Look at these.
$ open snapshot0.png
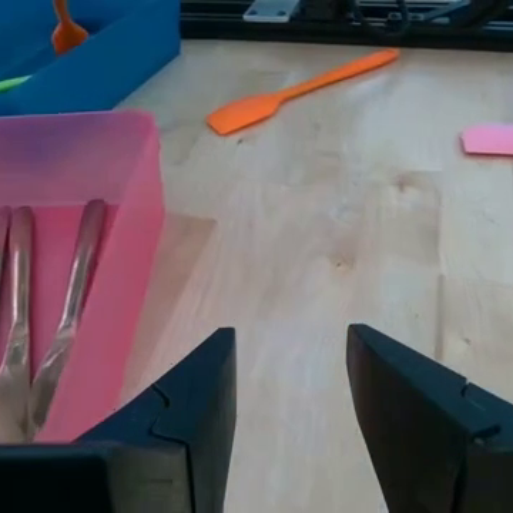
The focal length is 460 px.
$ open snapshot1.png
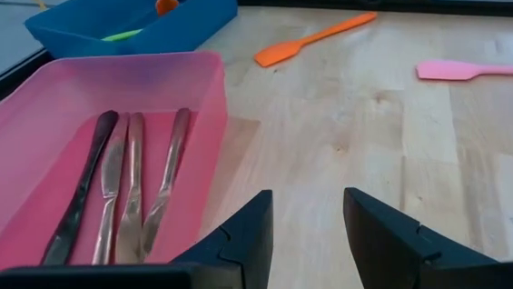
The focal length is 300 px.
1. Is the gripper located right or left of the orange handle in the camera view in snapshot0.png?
left
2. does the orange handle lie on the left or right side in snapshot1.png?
right
